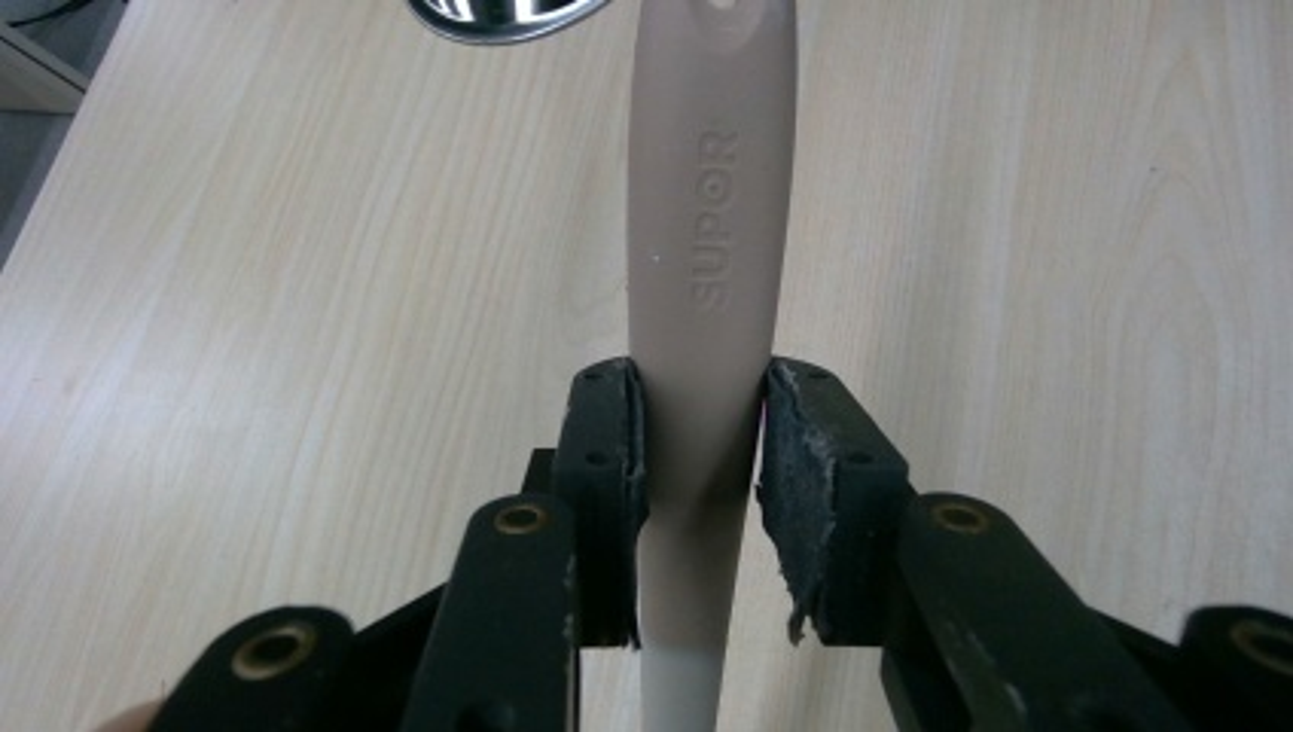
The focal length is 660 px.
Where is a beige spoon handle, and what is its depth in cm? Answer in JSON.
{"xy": [712, 129], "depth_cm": 8.2}
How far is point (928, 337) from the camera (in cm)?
22.8
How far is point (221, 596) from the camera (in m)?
0.264
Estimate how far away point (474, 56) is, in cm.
31.3
